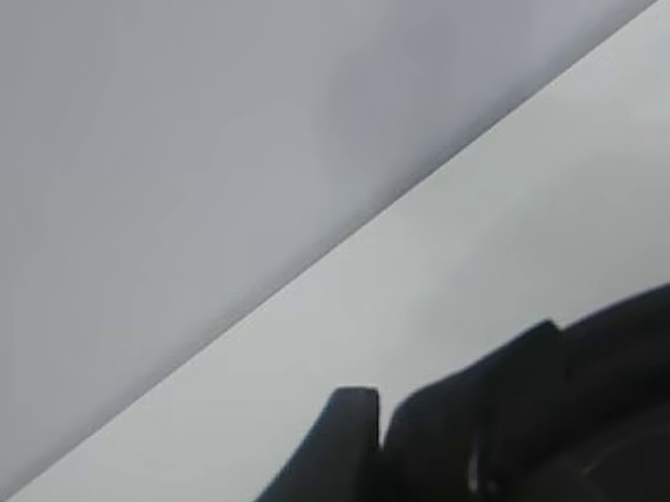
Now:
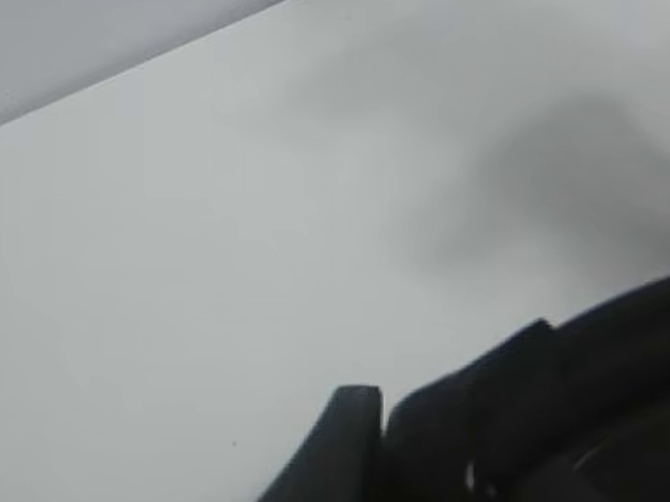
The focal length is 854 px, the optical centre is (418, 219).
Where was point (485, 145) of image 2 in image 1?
hidden
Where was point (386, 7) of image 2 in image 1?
[508, 194]
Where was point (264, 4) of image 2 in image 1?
[374, 209]
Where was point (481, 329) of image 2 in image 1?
out of view
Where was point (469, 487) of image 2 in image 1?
on the gripper
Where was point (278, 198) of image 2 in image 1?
hidden
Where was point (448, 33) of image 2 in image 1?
[587, 217]
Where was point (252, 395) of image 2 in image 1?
out of view
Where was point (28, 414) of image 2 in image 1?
out of view
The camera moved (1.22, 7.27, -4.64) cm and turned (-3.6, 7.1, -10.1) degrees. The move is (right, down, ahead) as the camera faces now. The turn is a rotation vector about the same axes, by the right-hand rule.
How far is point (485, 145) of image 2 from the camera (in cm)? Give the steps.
Same point in image 1: hidden, so can't triangulate
Depth ≈ 35.1 cm
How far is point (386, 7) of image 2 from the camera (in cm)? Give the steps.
Same point in image 1: (508, 194)
Lens distortion: small
Corrected for the turn = (508, 194) rotated by (3.6, -7.1, 10.1) degrees = (410, 147)
Disparity in y = 147 - 7 = 140 px
Pixels from centre = 147 - 219 = -72 px
Depth = (focal length * move down - pixels from centre * move ahead) / disparity = (854 * 7.27 - (-72) * (-4.64)) / 140 = (6208.58 - 334.08) / 140 = 5874.5 / 140 = 42.0 cm
